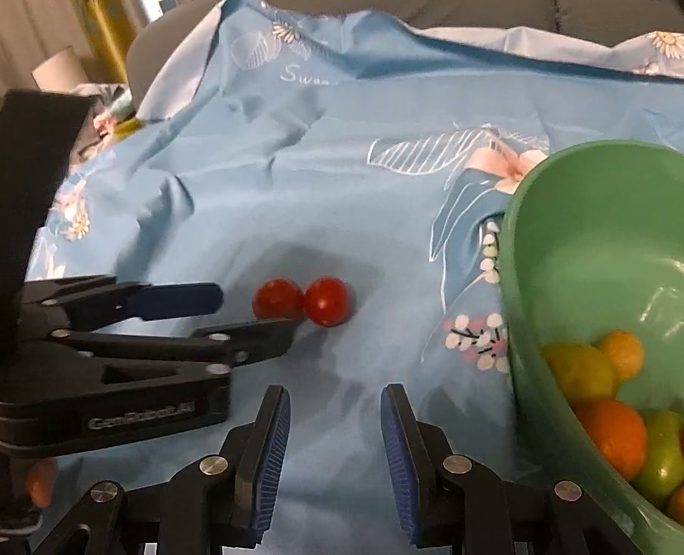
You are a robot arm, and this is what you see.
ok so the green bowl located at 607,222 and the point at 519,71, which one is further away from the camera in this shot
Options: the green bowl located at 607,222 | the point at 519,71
the point at 519,71

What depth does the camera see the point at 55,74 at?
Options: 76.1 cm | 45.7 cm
76.1 cm

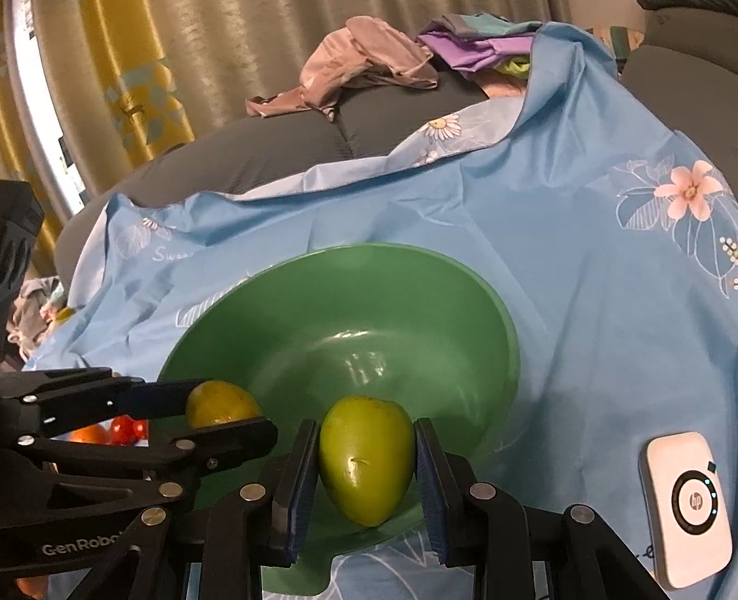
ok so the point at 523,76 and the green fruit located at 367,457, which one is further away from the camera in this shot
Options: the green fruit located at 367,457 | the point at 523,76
the point at 523,76

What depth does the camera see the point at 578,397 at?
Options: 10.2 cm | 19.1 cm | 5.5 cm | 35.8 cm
19.1 cm

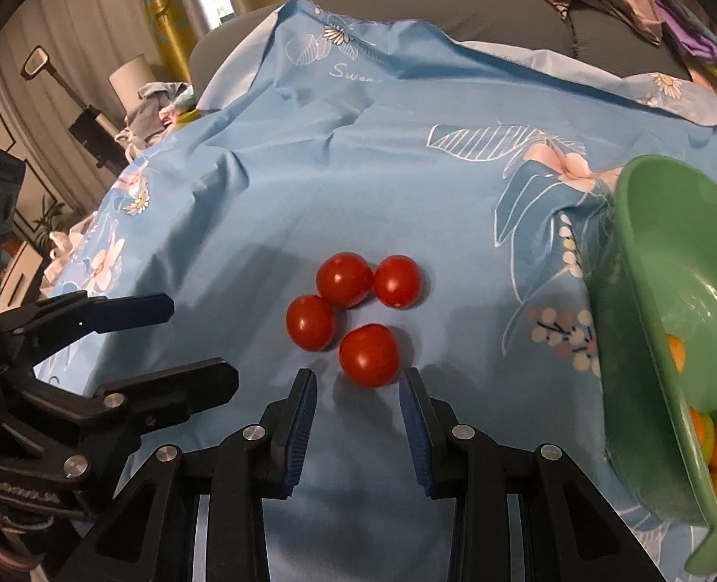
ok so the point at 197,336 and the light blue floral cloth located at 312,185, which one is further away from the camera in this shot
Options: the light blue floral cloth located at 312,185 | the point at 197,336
the light blue floral cloth located at 312,185

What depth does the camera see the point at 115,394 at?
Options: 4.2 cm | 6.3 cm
6.3 cm

